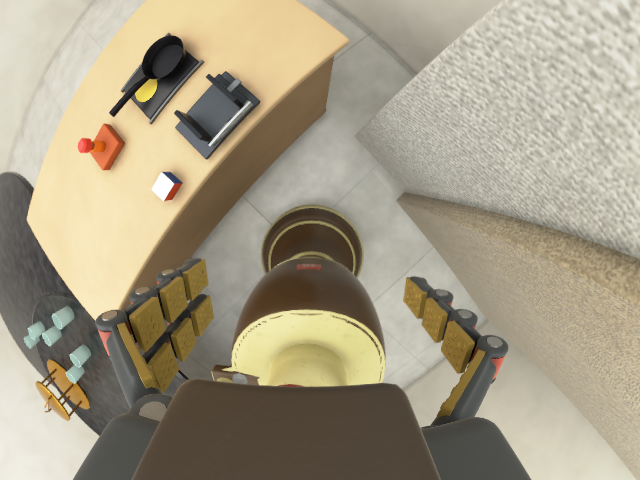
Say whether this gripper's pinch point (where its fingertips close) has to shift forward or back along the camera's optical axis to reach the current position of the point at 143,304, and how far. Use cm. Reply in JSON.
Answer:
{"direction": "back", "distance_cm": 7.3}

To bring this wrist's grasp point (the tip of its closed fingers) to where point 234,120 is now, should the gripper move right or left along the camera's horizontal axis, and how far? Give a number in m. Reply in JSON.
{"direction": "left", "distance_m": 0.175}

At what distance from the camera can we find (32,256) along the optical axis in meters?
0.654

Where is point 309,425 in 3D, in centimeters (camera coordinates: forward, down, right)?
(2.3, 2.0, -0.1)

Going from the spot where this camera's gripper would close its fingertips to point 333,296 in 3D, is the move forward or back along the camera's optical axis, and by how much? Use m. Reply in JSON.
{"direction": "forward", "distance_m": 0.343}

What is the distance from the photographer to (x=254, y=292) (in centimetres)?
59.3

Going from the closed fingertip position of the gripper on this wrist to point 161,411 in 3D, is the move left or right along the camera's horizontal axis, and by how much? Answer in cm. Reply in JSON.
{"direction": "left", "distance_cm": 2.8}

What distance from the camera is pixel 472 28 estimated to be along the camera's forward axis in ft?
0.700

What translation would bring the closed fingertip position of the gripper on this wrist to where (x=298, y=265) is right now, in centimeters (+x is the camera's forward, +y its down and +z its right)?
(47.4, 3.0, -4.5)

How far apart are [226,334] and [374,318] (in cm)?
138.2

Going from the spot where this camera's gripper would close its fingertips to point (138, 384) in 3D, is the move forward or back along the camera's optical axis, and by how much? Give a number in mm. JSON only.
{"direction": "back", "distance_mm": 113}

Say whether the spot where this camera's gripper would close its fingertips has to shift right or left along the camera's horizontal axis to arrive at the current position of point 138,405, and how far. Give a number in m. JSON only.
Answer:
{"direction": "left", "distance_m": 0.035}

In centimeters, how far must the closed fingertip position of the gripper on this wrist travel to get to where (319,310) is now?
31.5

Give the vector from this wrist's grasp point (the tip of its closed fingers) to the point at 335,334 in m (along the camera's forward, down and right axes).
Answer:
(0.308, 0.149, 0.039)

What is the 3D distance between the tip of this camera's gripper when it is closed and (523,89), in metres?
0.370

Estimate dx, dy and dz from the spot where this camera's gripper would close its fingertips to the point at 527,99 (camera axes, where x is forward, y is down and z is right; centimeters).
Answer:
(6.7, -22.4, 29.1)

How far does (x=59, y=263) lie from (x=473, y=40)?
1.316m

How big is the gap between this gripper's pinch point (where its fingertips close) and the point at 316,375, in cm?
30.4

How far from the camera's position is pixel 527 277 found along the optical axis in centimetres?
48.7

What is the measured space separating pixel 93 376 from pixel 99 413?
1.404 feet
